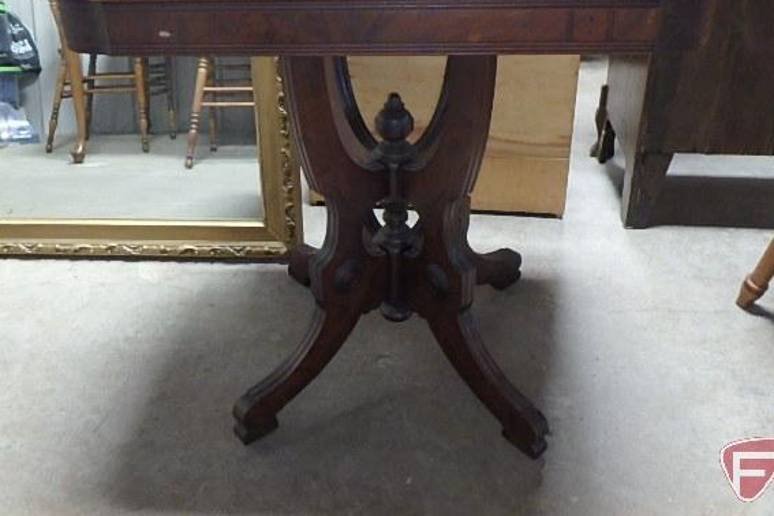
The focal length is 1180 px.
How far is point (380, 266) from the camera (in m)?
1.663
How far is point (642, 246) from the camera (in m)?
2.189
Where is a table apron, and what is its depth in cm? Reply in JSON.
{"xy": [363, 26], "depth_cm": 121.5}
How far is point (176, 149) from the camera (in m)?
2.099
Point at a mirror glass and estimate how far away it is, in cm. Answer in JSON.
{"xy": [123, 146], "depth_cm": 211.8}
